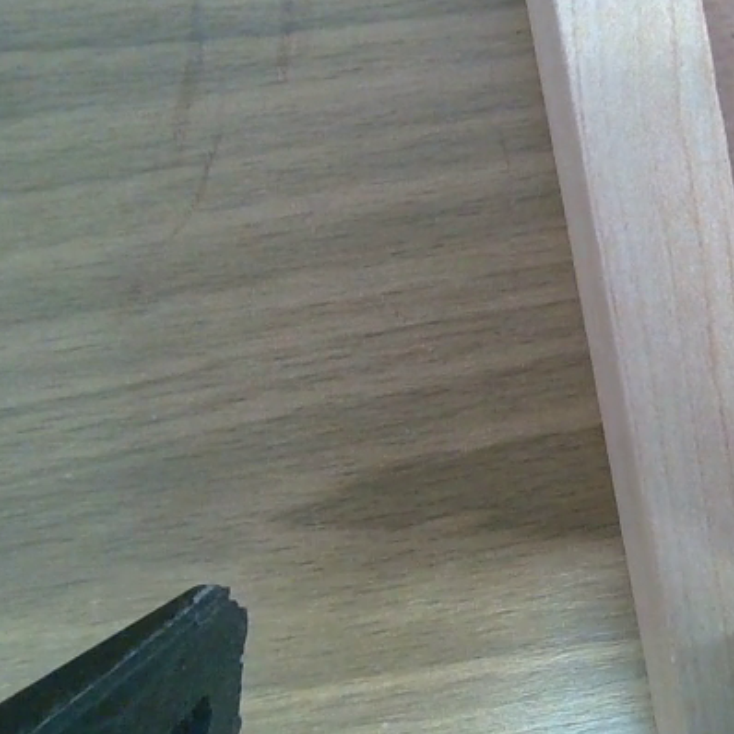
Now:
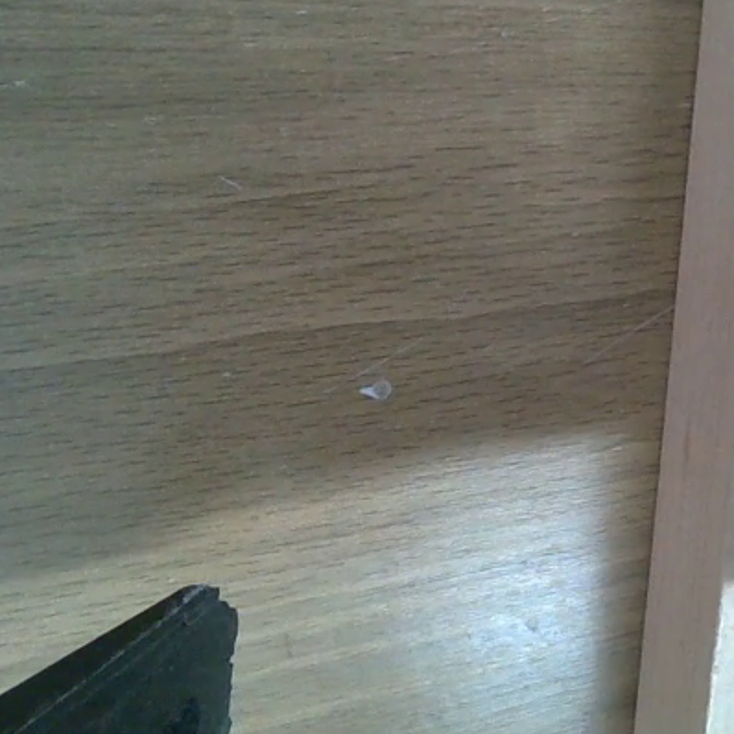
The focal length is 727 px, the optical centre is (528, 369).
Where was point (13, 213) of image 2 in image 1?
out of view
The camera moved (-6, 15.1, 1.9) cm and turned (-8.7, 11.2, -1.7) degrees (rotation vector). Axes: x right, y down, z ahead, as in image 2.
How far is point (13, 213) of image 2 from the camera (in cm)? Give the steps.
Match in image 1: out of view, so can't triangulate
Depth ≈ 9.5 cm
